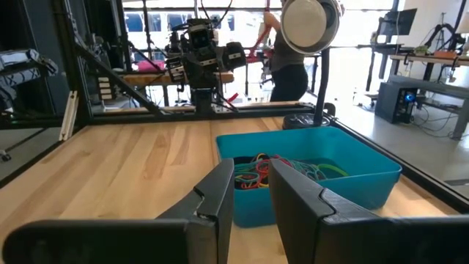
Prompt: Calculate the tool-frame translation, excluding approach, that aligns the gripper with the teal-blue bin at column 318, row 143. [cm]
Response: Go 17.0cm right and 14.5cm down.

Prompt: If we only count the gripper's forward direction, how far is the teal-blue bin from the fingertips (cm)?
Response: Roughly 36.7cm.

